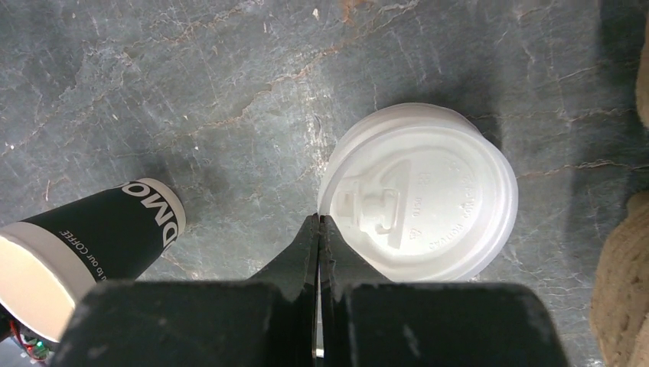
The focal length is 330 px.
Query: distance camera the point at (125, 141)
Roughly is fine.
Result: It's 11 in away.
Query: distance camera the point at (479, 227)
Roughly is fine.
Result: It's 6 in away.
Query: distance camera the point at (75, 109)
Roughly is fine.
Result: It's 11 in away.
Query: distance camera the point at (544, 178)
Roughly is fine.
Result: It's 7 in away.
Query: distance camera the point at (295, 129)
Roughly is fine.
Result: It's 9 in away.
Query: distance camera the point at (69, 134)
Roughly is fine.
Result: It's 12 in away.
